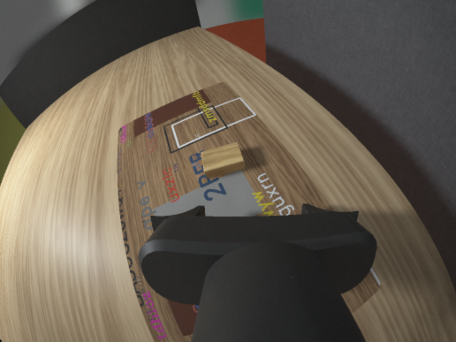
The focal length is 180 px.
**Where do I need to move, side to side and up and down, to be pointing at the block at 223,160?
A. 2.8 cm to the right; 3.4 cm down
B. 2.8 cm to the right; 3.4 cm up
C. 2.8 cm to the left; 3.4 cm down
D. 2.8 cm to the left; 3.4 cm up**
D. 2.8 cm to the left; 3.4 cm up

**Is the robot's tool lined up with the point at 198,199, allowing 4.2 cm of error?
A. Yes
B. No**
B. No

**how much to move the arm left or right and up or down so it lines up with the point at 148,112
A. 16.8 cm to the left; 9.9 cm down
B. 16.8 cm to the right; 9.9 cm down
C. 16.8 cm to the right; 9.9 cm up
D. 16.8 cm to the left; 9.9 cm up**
D. 16.8 cm to the left; 9.9 cm up

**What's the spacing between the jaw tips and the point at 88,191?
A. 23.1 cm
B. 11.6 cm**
A. 23.1 cm

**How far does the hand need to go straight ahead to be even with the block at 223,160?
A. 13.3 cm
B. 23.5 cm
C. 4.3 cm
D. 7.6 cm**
C. 4.3 cm

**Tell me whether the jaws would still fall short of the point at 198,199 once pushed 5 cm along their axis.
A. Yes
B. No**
B. No

